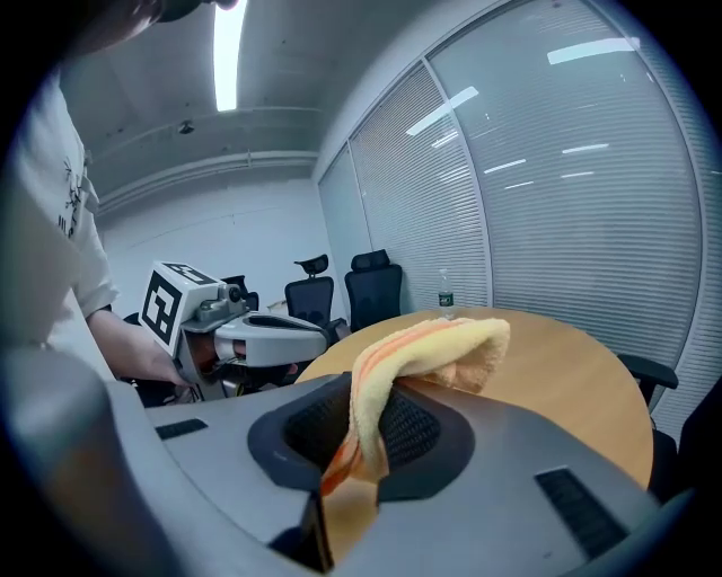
Can you tell if the point at (451,159) is closer to the camera than the point at (428,214)?

yep

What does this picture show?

A gripper holds a yellow and orange towel over a round wooden table in an office room, with a second gripper held by a person at the left and black chairs and a bottle in the background.

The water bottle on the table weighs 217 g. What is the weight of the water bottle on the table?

217 g

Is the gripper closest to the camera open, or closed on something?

Closed on something

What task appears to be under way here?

Handling or folding a towel

As seen in the photo, which lies farther from the camera: the cloth seen at (420,344) or the point at (226,389)?

the point at (226,389)

